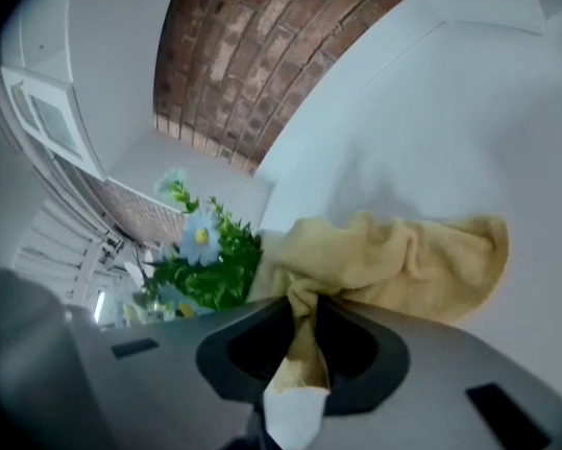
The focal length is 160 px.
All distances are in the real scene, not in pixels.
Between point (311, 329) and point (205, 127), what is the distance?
2.171 ft

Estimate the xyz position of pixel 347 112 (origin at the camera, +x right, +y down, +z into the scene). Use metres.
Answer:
(0.135, -0.239, 0.269)

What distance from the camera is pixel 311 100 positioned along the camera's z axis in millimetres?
307

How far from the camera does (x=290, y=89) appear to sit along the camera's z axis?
1.149 feet

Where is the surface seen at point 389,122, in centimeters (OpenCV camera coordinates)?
(14.5, -14.2, 16.2)

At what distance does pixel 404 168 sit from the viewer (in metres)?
0.129

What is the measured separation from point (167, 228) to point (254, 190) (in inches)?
60.53

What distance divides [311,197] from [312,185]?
3.3 cm

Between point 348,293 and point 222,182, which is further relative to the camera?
point 222,182

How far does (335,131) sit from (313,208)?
0.607ft

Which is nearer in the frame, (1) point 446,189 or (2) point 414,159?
(1) point 446,189

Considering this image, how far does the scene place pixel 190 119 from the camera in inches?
18.90

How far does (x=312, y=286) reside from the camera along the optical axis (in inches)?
3.95

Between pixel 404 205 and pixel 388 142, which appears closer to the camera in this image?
pixel 404 205

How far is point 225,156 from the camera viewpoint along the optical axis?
615mm

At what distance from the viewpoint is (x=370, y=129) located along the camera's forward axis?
0.193 meters

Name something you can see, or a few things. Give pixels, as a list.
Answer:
- yellow cloth (402, 262)

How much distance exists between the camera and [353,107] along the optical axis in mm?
256
